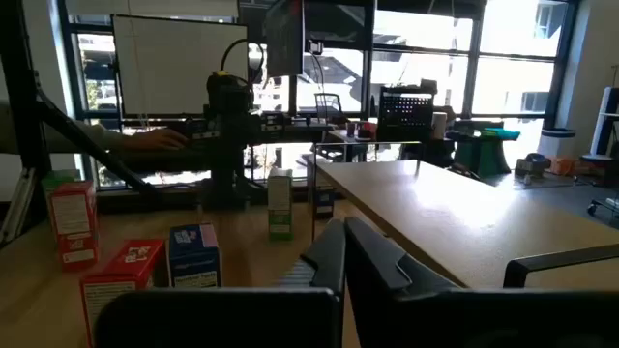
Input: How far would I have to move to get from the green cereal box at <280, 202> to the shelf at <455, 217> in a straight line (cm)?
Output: 33.0 centimeters
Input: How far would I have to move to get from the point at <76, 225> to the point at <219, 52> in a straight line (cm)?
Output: 289.1 centimeters
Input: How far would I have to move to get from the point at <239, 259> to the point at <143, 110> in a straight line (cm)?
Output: 299.2 centimeters
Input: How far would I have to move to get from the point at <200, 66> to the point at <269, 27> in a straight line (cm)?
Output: 180.9 centimeters
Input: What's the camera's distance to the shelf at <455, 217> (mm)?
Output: 300 millimeters
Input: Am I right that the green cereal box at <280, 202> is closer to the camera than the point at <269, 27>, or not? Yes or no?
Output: yes
